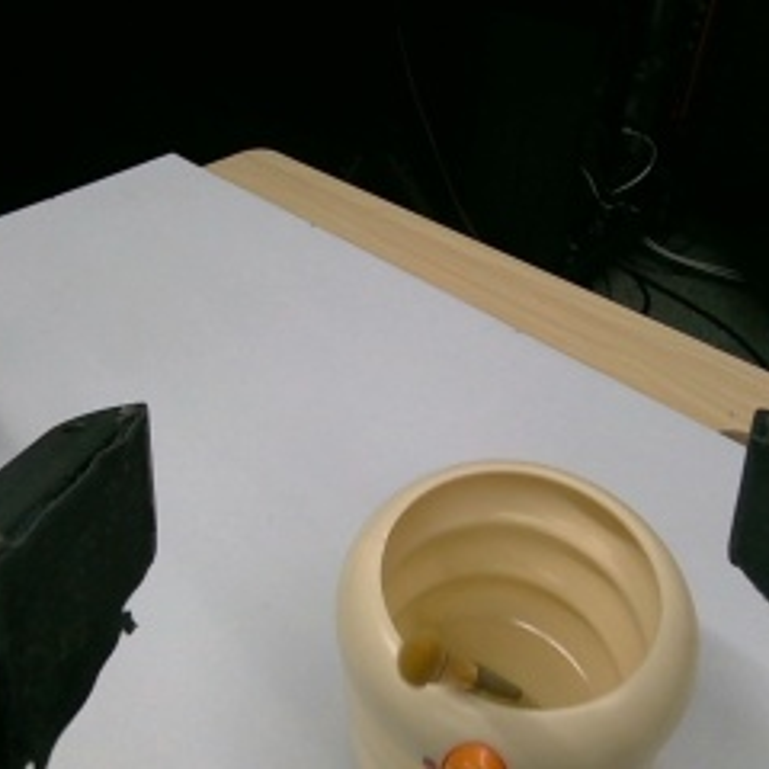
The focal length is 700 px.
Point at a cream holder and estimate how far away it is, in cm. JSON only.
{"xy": [504, 559], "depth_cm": 25.2}
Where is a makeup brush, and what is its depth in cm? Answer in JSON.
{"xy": [434, 671], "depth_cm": 17.1}
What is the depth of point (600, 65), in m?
1.25
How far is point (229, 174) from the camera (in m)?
0.67
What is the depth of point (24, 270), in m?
0.51
